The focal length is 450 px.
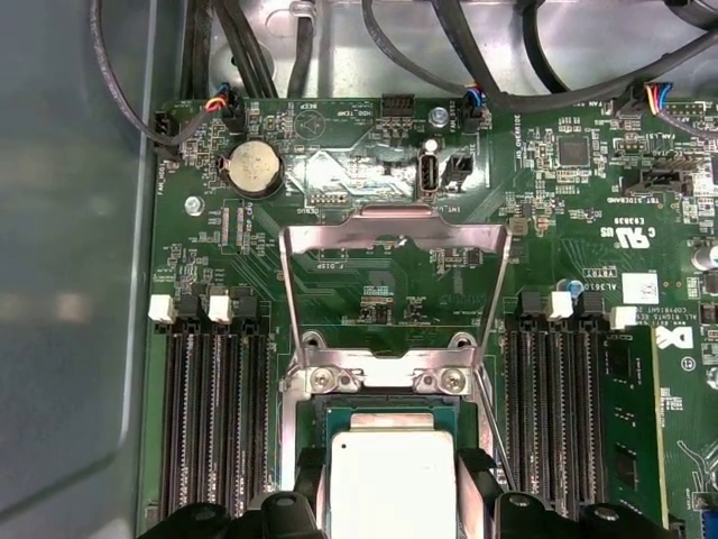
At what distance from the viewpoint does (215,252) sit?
0.170 m

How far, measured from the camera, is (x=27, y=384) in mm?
112

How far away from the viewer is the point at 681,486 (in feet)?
0.514

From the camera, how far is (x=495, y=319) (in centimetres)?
16.4

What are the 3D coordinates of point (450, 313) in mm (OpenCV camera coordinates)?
(34, 14, 165)

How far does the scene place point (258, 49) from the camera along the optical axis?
18.9 cm

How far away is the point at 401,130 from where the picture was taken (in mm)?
173

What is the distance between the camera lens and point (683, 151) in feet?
0.556

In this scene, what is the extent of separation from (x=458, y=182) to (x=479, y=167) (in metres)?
0.010

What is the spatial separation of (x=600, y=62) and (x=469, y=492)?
0.593 feet

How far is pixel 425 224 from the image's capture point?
6.56 inches

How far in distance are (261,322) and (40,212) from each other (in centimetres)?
7.6

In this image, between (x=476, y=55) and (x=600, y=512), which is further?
(x=476, y=55)

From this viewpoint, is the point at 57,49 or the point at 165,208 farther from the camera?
the point at 165,208

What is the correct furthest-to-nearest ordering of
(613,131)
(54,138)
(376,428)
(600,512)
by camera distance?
(613,131) → (376,428) → (54,138) → (600,512)

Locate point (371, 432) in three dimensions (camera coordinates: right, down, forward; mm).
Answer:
(5, 53, 150)

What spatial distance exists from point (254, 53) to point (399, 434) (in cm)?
16.4

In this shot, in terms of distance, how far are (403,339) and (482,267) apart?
0.132 ft

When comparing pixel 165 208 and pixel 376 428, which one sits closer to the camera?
pixel 376 428

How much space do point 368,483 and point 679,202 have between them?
154 mm

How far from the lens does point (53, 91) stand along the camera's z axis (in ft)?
0.393

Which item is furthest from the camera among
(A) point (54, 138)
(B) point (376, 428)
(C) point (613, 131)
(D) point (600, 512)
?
(C) point (613, 131)

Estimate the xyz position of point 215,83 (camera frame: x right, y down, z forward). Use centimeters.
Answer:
(-6.2, -8.5, 19.4)
